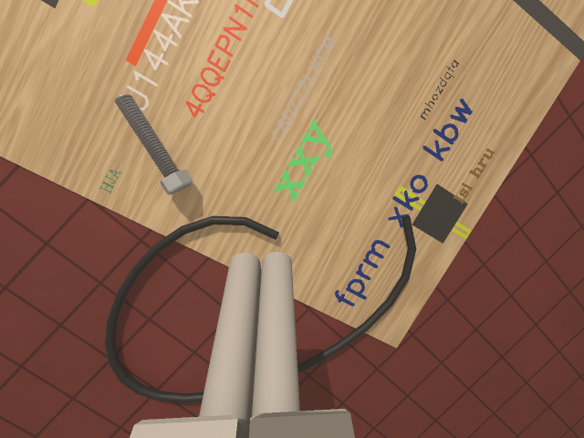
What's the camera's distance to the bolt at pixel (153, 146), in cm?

about 13.8 cm

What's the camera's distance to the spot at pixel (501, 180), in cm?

about 17.7 cm

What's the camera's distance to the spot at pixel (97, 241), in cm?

about 15.4 cm

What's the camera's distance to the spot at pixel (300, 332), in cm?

about 17.9 cm

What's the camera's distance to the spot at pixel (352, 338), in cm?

about 17.7 cm

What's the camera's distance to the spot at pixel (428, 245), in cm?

about 17.9 cm

